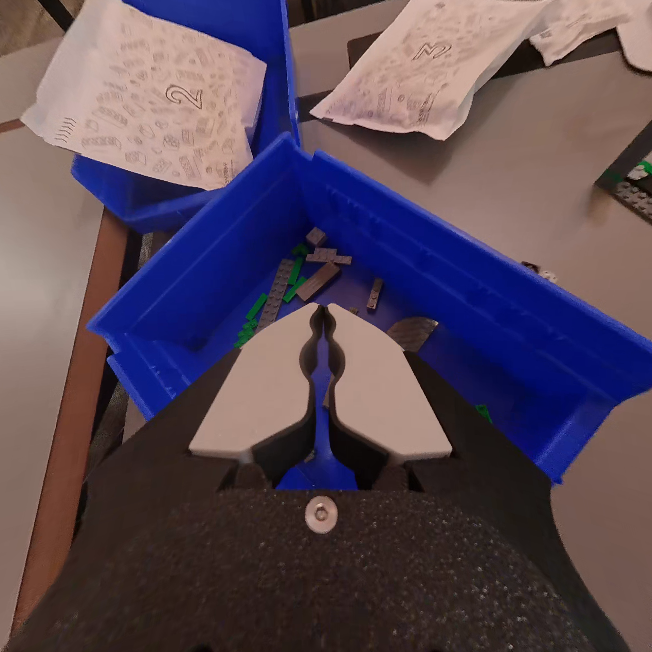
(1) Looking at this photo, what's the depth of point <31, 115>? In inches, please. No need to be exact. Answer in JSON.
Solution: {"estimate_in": 9}
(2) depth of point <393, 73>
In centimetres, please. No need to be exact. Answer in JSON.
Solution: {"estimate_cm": 31}
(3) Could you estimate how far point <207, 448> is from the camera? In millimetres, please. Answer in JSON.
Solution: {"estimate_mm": 63}
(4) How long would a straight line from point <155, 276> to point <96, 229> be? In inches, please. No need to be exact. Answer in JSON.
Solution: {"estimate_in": 5}
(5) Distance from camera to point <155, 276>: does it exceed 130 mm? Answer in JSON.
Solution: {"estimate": true}
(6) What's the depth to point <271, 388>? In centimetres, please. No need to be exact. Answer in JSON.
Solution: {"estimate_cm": 8}
